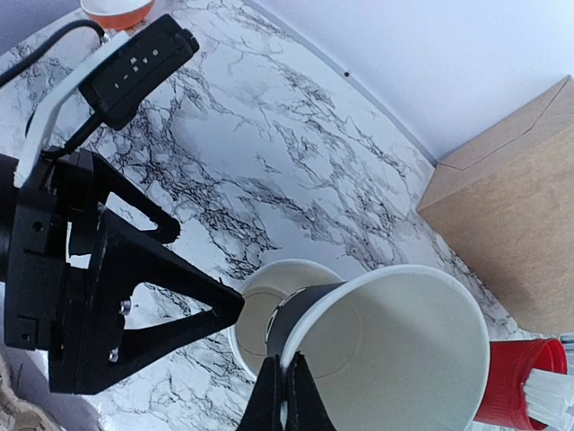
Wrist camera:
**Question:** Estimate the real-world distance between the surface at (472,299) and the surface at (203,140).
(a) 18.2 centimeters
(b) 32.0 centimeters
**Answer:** (b)

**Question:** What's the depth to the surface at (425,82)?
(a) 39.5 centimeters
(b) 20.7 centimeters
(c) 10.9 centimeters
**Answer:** (a)

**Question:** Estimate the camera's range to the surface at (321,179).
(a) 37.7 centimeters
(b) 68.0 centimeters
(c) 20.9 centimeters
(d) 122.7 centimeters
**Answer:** (a)

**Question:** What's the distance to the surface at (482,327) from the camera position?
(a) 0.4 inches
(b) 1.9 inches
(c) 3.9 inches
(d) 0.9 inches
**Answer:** (c)

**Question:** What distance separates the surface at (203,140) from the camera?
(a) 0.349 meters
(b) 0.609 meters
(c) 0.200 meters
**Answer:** (a)

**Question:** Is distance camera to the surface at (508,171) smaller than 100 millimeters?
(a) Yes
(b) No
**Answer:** (b)

